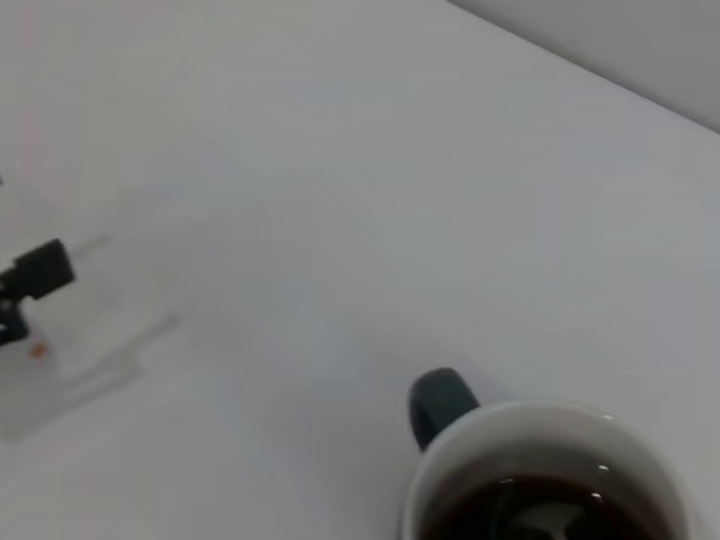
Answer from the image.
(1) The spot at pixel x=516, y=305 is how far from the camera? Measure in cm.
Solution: About 40.1 centimetres.
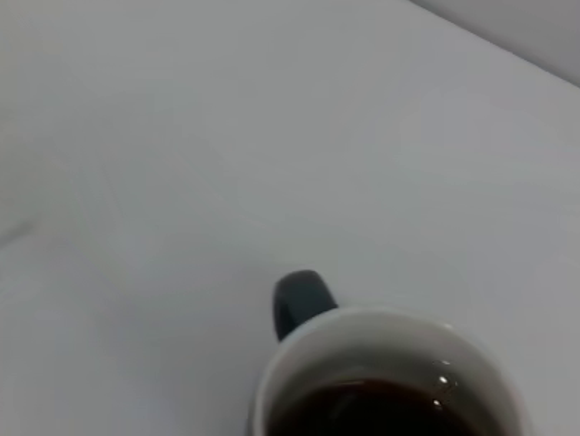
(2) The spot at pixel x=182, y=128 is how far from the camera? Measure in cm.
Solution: About 44.7 centimetres.
